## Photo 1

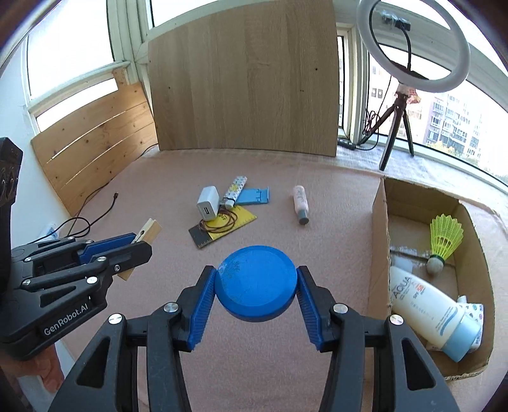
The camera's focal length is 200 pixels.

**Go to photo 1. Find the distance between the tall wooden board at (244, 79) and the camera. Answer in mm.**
around 381 mm

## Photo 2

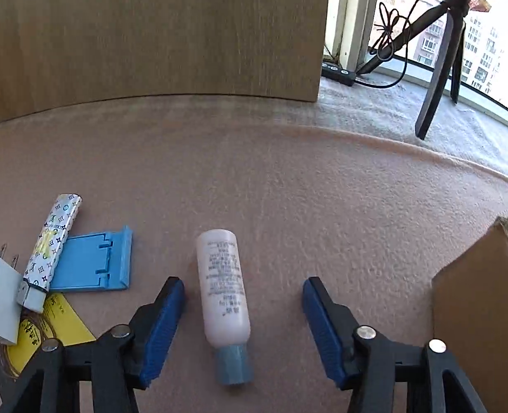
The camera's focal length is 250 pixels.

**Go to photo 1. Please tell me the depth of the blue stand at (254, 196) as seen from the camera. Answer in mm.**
around 333 mm

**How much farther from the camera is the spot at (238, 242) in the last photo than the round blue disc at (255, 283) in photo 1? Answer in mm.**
41 mm

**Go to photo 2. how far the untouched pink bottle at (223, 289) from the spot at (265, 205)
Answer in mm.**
around 66 mm

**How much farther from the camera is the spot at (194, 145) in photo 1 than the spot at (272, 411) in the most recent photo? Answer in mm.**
445 mm

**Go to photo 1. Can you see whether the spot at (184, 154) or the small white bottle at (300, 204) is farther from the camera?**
the spot at (184, 154)

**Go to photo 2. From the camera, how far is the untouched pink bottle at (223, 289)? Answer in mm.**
around 110 mm

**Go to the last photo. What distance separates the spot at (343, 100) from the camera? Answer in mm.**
around 247 mm

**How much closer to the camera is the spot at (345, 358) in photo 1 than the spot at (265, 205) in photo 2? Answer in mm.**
113 mm

